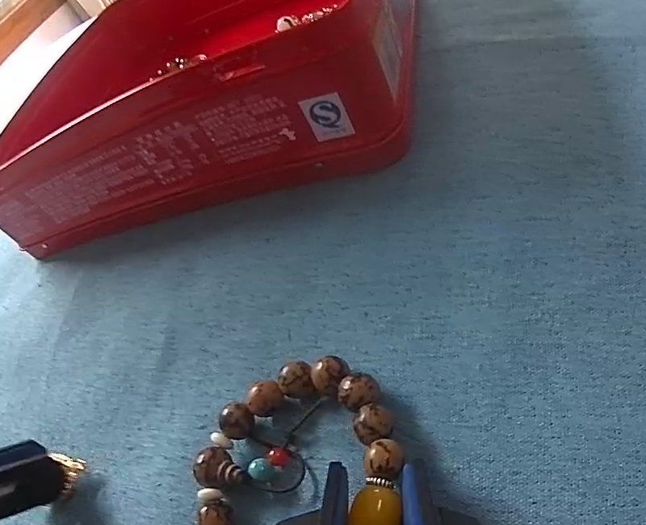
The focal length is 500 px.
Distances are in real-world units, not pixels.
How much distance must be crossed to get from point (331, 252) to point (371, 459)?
0.080 metres

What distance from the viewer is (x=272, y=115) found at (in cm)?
18.0

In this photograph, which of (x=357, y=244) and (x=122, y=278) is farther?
(x=122, y=278)

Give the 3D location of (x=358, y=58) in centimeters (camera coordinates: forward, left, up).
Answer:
(16.0, -1.0, 7.0)

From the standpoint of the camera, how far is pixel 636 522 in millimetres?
91

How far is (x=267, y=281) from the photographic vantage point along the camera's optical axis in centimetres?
18.3

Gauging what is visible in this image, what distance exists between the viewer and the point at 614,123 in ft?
0.542

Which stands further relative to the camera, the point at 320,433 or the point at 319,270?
the point at 319,270

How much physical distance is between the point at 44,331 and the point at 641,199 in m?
0.275

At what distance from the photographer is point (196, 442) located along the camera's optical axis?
0.156 meters

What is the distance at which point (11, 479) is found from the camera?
14.4cm

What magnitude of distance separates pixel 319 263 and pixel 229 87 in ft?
0.238

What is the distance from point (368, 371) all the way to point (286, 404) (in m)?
0.028

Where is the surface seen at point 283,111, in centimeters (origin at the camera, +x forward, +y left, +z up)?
(17.8, 1.5, 5.6)

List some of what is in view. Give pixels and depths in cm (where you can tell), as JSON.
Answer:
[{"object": "bracelet", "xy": [285, 396]}, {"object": "red box", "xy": [229, 121], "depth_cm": 18.4}]

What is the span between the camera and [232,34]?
35.7cm

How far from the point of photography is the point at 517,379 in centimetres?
12.6

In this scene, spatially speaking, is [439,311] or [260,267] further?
[260,267]
